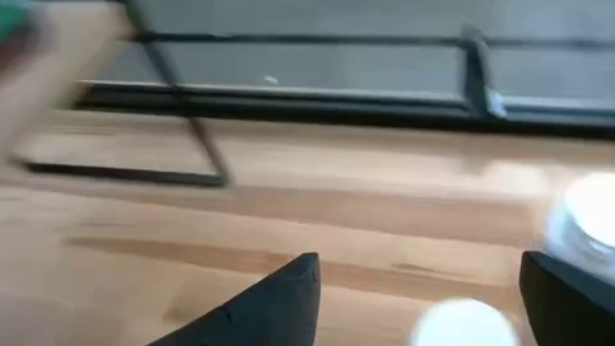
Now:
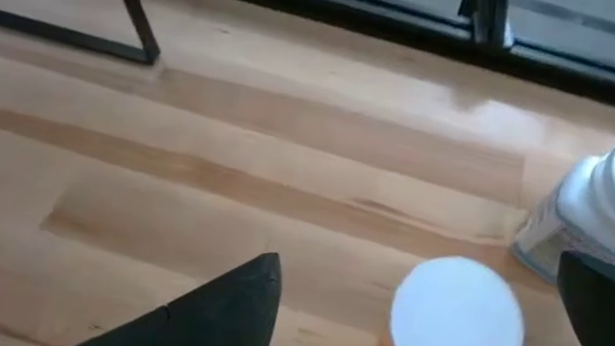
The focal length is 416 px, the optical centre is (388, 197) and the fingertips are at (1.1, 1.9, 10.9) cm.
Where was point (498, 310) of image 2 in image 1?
[494, 336]
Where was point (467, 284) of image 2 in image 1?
[469, 318]
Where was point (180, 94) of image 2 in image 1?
[250, 205]
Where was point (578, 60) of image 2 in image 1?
[565, 112]
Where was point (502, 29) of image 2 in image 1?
[488, 103]
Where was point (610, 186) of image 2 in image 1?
[572, 222]
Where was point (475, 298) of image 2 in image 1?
[475, 328]
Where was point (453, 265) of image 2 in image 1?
[457, 304]
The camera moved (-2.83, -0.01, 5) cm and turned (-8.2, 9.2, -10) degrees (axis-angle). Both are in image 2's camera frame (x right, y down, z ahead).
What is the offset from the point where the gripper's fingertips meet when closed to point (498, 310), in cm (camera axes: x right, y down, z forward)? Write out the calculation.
Match in image 1: (494, 336)
Lens distortion: small
With the camera's turn undone = (494, 336) rotated by (8.2, -9.2, 10) degrees = (404, 280)
Parallax in x = 404 - 498 = -94 px
Pixels from centre = 404 - 388 = 16 px
Depth = (focal length · move right - pixels from centre · move ahead) / parallax = (416 · (-2.83) - 16 · 5) / (-94) = (-1177.28 - 80) / (-94) = -1257.28 / (-94) = 13.4 cm
Right of the camera = (x - centre x) · depth / focal length = (498 - 388) · 13.4 / 416 = 3.5 cm
Down from the camera = (y - centre y) · depth / focal length = (310 - 197) · 13.4 / 416 = 3.6 cm
Offset = (right, down, depth) - fingertips = (3.5, 3.6, 13.4) - (1.1, 1.9, 10.9) = (2.4, 1.7, 2.5) cm
Is that point where the fingertips would close? no
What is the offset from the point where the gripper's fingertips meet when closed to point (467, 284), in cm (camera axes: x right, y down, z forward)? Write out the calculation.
Match in image 1: (469, 318)
Lens distortion: small
With the camera's turn undone = (469, 318) rotated by (8.2, -9.2, 10) degrees = (384, 260)
Parallax in x = 384 - 467 = -83 px
Pixels from centre = 384 - 388 = -4 px
Depth = (focal length · move right - pixels from centre · move ahead) / parallax = (416 · (-2.83) - (-4) · 5) / (-83) = (-1177.28 - (-20)) / (-83) = -1157.28 / (-83) = 13.9 cm
Right of the camera = (x - centre x) · depth / focal length = (467 - 388) · 13.9 / 416 = 2.6 cm
Down from the camera = (y - centre y) · depth / focal length = (284 - 197) · 13.9 / 416 = 2.9 cm
Offset = (right, down, depth) - fingertips = (2.6, 2.9, 13.9) - (1.1, 1.9, 10.9) = (1.5, 1.0, 3.0) cm
Is that point where the fingertips would close? no
